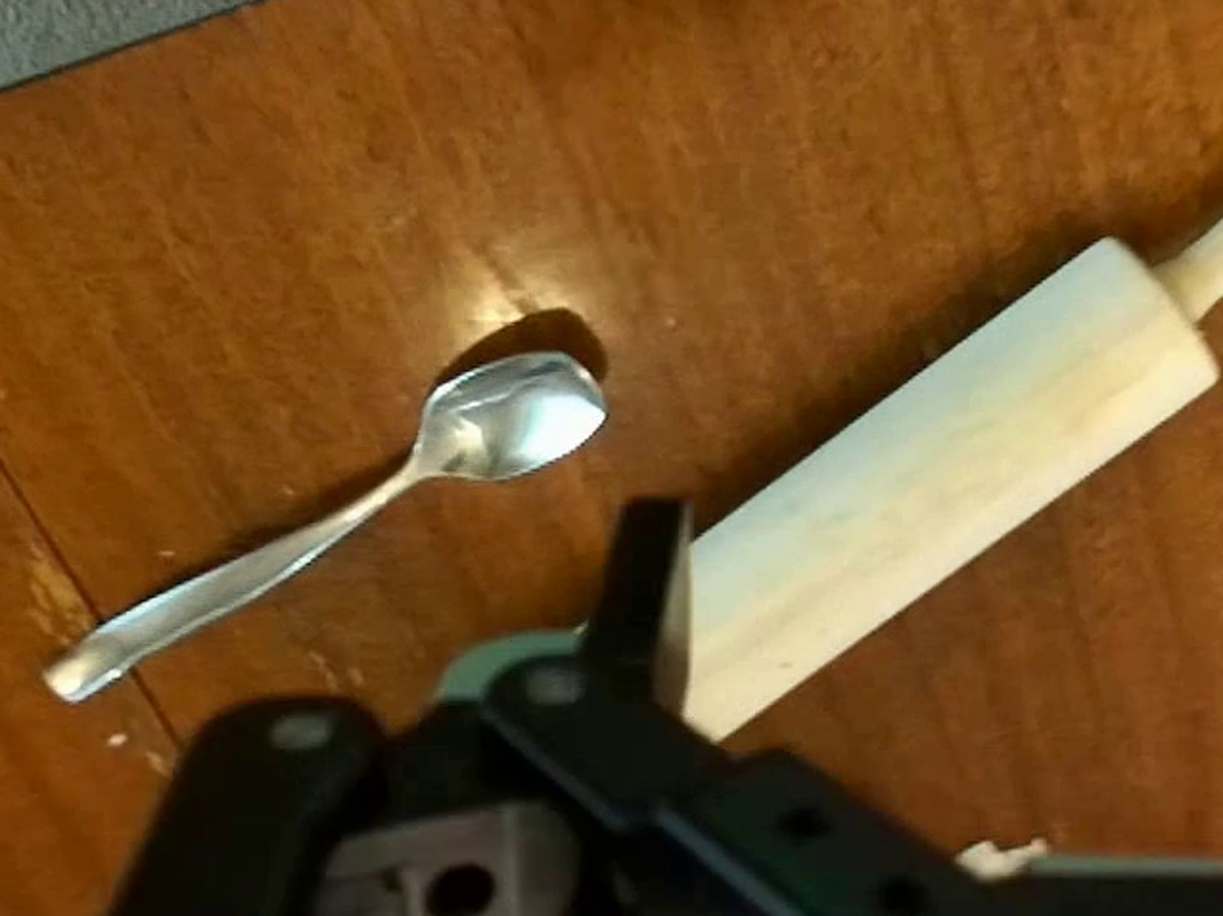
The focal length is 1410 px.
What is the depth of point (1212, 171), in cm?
44.9
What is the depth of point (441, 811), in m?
0.11
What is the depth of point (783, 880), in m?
0.09
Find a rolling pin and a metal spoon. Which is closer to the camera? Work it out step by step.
Rolling pin: at (1080, 370), depth ≈ 39.4 cm
Metal spoon: at (508, 418), depth ≈ 44.2 cm
Comparison: 39.4 < 44.2
Answer: rolling pin
